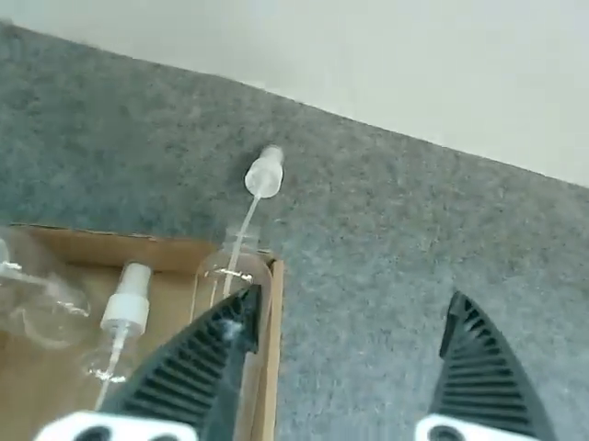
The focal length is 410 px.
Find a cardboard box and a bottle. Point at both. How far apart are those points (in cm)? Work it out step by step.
Cardboard box: at (40, 381), depth: about 22.5 cm
Bottle: at (43, 300), depth: about 24.0 cm
Difference in the image plane: about 4.2 cm
Depth difference = 24.0 - 22.5 = 1.5 cm
Total distance = sqrt(difference in the image plane^2 + depth difference^2) = sqrt(4.2^2 + 1.5^2) = 4.5 cm
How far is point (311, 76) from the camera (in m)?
0.313
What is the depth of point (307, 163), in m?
0.314
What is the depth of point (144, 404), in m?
0.078
